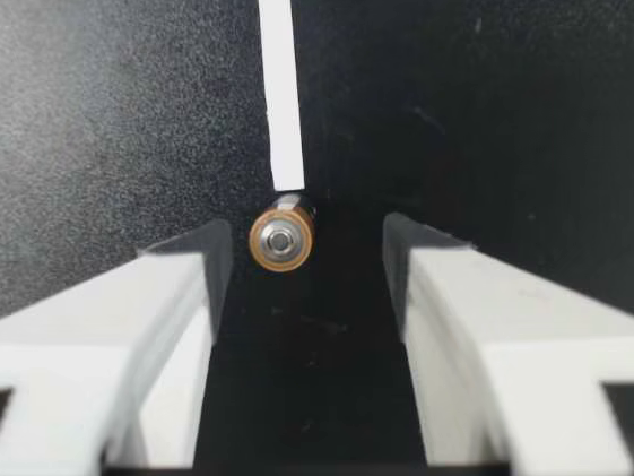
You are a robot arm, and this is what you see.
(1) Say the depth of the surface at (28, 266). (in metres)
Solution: Roughly 0.209 metres.
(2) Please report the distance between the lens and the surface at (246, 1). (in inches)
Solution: Roughly 7.8 inches.
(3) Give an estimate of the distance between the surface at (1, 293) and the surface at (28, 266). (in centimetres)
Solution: Roughly 1.2 centimetres.
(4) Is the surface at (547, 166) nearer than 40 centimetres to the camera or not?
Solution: Yep.
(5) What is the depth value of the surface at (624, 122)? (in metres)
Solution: Roughly 0.200 metres.
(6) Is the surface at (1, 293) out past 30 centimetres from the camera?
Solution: Nope.
